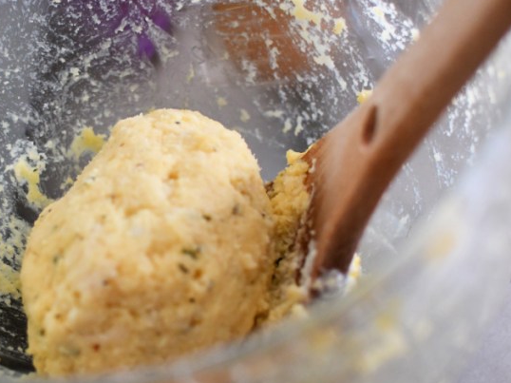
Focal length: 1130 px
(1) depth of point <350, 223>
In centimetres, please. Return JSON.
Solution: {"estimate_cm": 31}
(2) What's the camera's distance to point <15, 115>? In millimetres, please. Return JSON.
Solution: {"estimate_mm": 403}
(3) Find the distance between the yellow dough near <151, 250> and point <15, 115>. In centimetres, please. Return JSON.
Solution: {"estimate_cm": 11}
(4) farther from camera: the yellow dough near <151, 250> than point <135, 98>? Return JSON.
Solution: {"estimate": false}
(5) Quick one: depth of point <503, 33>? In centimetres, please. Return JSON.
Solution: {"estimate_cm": 27}
